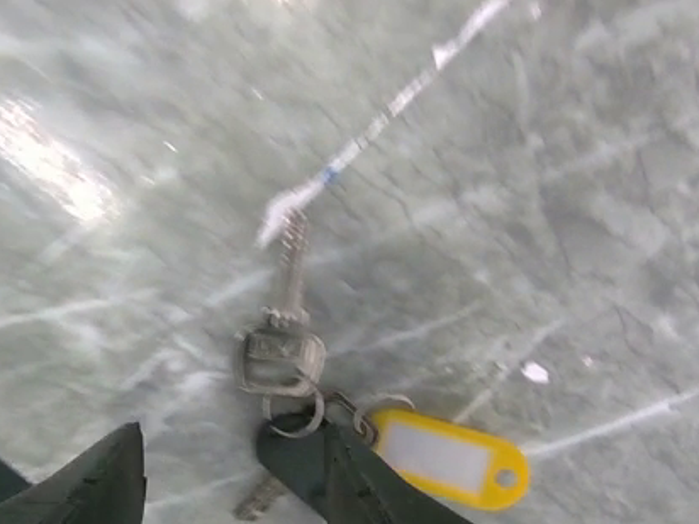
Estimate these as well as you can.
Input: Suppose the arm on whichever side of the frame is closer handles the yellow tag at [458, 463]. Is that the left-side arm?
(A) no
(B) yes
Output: (A) no
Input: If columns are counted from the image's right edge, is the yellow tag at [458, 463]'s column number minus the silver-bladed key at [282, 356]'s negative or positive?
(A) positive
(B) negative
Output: (B) negative
